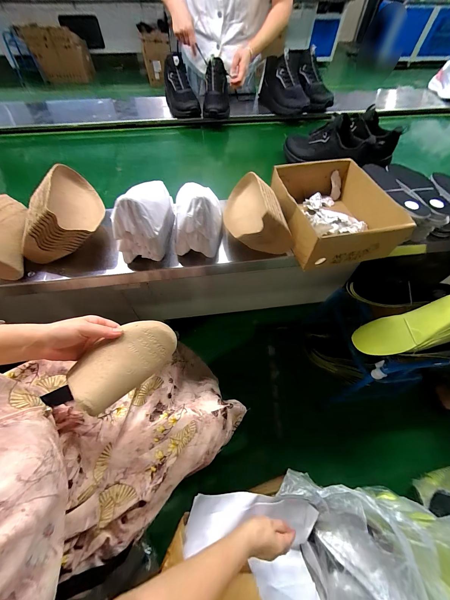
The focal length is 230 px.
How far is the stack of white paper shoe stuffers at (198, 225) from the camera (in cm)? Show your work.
Edge pixels: (198, 183), (196, 252)
True size: about 13.7 cm
Apparent size = sqrt((198 - 196)^2 + (252 - 183)^2) = 69 px
Distance = focal length * true size / apparent size = 230 * 13.7 / 69 = 45.7 cm
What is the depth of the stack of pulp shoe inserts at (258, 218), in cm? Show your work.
Edge pixels: (254, 172), (254, 250)
True size: about 17.9 cm
Apparent size = 250 - 172 = 78 px
Distance = focal length * true size / apparent size = 230 * 17.9 / 78 = 52.8 cm
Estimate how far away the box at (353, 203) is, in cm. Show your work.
Edge pixels: (284, 216), (411, 217)
True size: about 30.6 cm
Apparent size = sqrt((411 - 284)^2 + (217 - 216)^2) = 127 px
Distance = focal length * true size / apparent size = 230 * 30.6 / 127 = 55.4 cm
